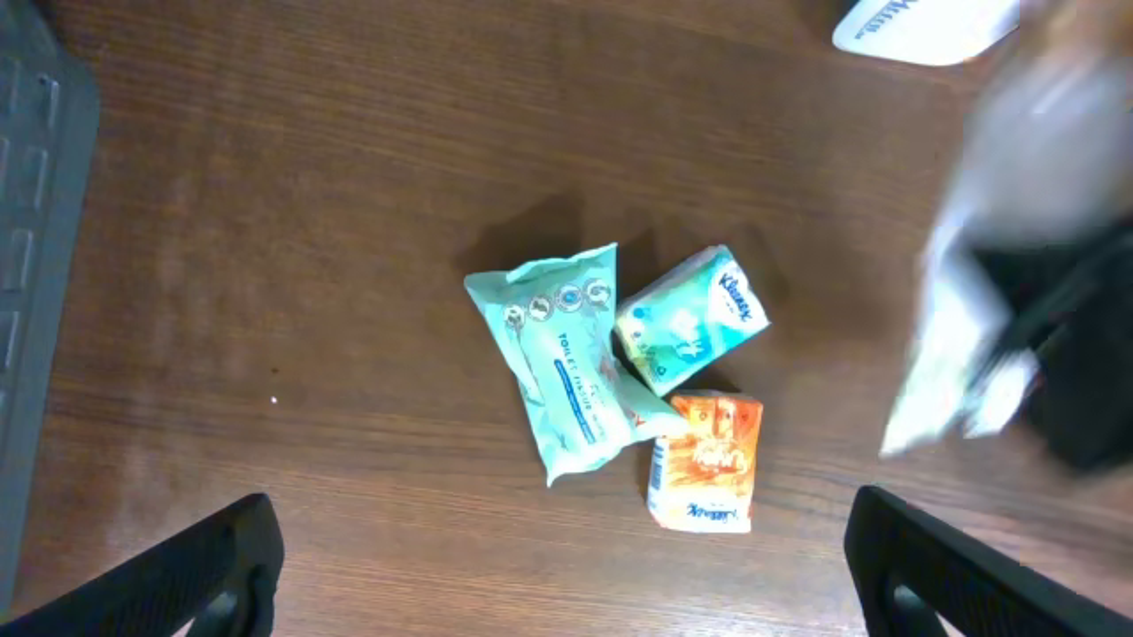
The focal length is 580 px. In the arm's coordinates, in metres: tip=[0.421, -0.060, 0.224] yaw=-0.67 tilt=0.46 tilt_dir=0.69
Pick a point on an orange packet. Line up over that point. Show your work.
Orange packet: at (701, 478)
Going straight down, the gripper lands at: (525, 381)
Offset right in the image ≈ 0.096 m
Offset up in the image ≈ -0.053 m
Image right, in the arm's axes = (cos(yaw), sin(yaw)) = (cos(-0.67), sin(-0.67)) = (0.784, -0.621)
Image up, in the arm's axes = (-sin(yaw), cos(yaw)) = (0.621, 0.784)
Move = offset right × image right + offset up × image up = 0.096 × (0.784, -0.621) + (-0.053) × (0.621, 0.784) = (0.042, -0.101) m
Goal = tip + move = (0.421, -0.060) + (0.042, -0.101) = (0.463, -0.161) m
Length of the move = √(0.042² + (-0.101)²) = 0.109 m
Lined up to begin with (within 0.02 m)? 0.109 ≥ 0.02, so no
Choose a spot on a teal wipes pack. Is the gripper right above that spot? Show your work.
Teal wipes pack: at (544, 301)
Going straight down, the gripper lands at: (525, 381)
Offset right in the image ≈ 0.008 m
Offset up in the image ≈ 0.041 m
Image right, in the arm's axes = (cos(yaw), sin(yaw)) = (cos(-0.67), sin(-0.67)) = (0.784, -0.621)
Image up, in the arm's axes = (-sin(yaw), cos(yaw)) = (0.621, 0.784)
Move = offset right × image right + offset up × image up = 0.008 × (0.784, -0.621) + 0.041 × (0.621, 0.784) = (0.032, 0.027) m
Goal = tip + move = (0.421, -0.060) + (0.032, 0.027) = (0.453, -0.033) m
Length of the move = √(0.032² + 0.027²) = 0.042 m
Lined up (within 0.02 m)? 0.042 ≥ 0.02, so no
